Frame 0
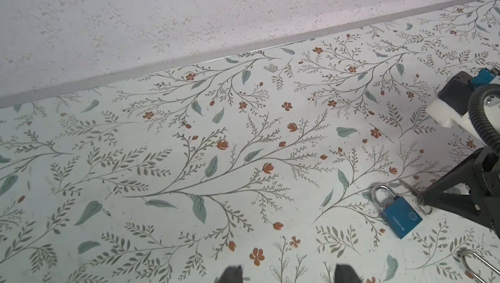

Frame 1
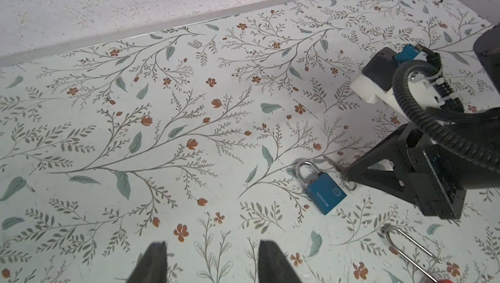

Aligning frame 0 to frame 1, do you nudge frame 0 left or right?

Left

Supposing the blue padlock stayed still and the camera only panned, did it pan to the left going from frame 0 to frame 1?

No

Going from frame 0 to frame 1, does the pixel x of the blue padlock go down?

Yes

